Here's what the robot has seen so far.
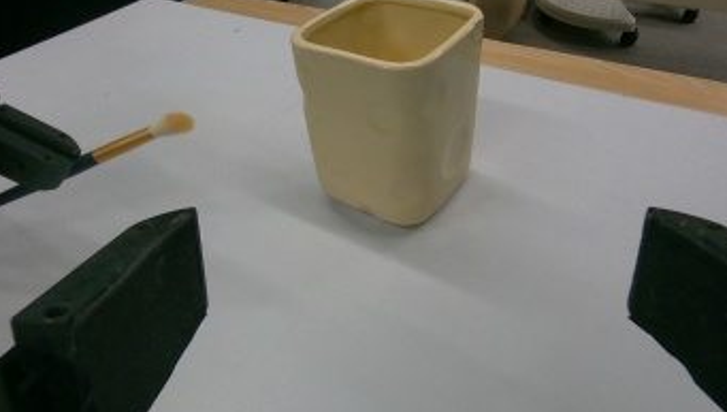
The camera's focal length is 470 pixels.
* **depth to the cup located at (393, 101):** 21.4 cm
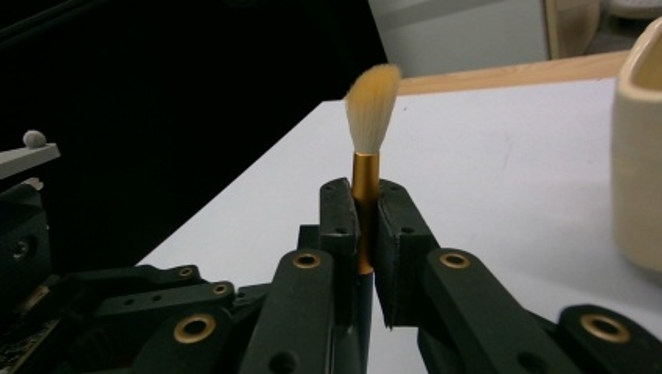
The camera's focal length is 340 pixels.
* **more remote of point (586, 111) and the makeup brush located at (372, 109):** Point (586, 111)
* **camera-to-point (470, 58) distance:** 145.4 cm
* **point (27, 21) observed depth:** 91.5 cm
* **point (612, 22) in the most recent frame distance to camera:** 155.0 cm
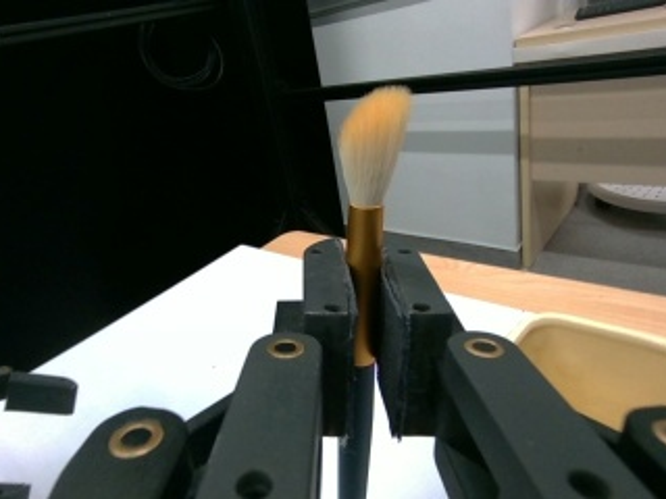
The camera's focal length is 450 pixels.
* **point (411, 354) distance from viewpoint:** 7.9 cm
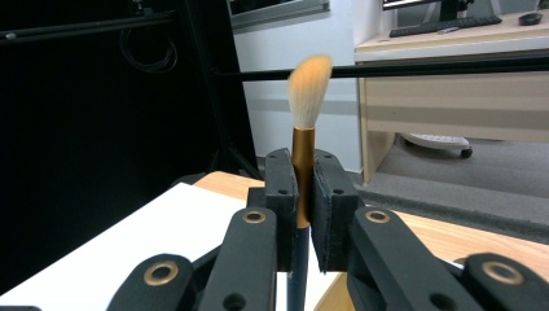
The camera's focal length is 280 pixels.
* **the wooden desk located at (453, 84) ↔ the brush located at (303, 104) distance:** 132.1 cm
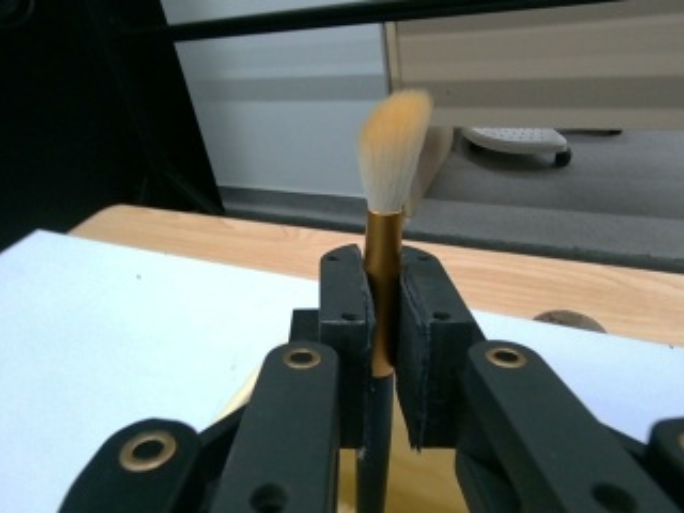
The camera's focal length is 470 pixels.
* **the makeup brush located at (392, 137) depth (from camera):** 8.5 cm
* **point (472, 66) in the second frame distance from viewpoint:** 147.0 cm
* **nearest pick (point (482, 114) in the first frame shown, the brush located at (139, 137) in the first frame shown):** The brush located at (139, 137) in the first frame shown
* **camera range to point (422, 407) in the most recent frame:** 8.1 cm
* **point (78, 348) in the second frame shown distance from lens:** 11.2 cm
